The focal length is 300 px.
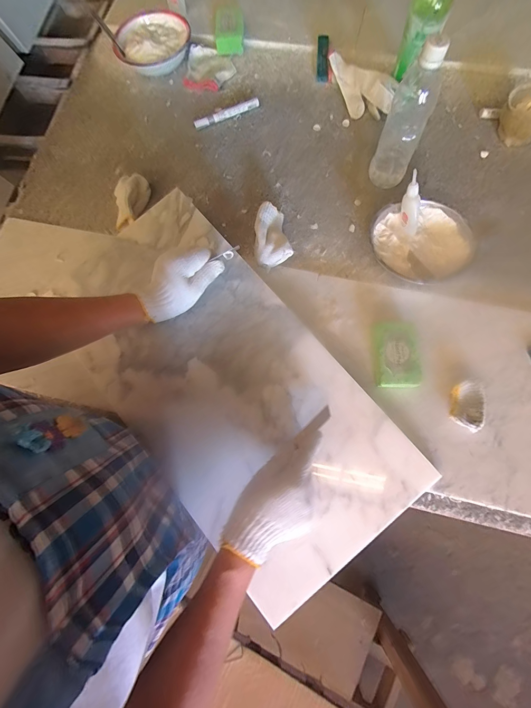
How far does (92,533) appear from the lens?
19.5cm

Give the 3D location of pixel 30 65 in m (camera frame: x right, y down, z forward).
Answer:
(-1.133, -1.393, 1.443)

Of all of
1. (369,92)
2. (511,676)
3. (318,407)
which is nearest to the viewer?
(318,407)

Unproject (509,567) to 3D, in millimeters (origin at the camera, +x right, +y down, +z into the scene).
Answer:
(834, 733, 1024)

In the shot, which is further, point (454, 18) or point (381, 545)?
point (381, 545)

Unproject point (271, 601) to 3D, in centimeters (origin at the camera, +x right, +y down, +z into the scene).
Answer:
(0.7, 32.4, 39.1)

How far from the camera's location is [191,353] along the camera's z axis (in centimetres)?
46.0

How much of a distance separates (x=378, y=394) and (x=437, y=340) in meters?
0.127

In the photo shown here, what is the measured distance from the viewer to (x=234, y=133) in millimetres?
614

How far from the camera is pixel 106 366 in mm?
467

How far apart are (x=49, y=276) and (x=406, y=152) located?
646 millimetres

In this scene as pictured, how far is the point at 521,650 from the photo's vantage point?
0.967 meters

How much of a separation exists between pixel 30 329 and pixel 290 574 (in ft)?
1.452

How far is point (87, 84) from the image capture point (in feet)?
2.156

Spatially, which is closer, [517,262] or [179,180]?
[517,262]

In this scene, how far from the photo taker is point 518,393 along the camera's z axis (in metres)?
0.437

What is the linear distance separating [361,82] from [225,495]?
2.546ft

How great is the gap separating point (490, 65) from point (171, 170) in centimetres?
70.1

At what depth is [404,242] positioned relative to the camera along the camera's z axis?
1.614ft

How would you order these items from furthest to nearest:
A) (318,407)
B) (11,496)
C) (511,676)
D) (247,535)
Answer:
(511,676) → (318,407) → (247,535) → (11,496)

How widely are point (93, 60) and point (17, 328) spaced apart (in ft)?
2.372

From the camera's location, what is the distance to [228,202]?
570mm

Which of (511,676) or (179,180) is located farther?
(511,676)
